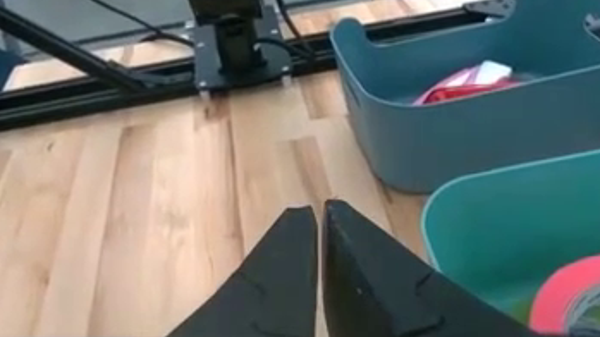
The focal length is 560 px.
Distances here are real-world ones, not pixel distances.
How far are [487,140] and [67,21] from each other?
2964 mm

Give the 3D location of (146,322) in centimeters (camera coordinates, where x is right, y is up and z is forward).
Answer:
(-12.8, -12.8, 46.6)

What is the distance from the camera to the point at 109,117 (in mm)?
708

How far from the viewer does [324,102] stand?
68.3cm

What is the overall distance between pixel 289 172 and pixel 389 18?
351mm

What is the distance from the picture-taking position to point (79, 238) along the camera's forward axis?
1.799ft

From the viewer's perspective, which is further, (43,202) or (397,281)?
(43,202)

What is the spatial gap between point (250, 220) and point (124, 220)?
131mm

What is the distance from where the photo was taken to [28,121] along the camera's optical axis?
71.0 centimetres

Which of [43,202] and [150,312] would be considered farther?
[43,202]

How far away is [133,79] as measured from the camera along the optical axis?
27.68 inches

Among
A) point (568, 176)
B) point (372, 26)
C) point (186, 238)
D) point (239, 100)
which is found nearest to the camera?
point (568, 176)

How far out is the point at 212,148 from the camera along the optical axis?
0.635 meters

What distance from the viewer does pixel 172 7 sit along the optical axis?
9.426 feet

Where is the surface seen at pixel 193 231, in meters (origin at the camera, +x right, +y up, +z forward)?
(-0.104, -0.060, 0.541)

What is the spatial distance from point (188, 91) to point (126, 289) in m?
0.308

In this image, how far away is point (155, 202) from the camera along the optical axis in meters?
0.577
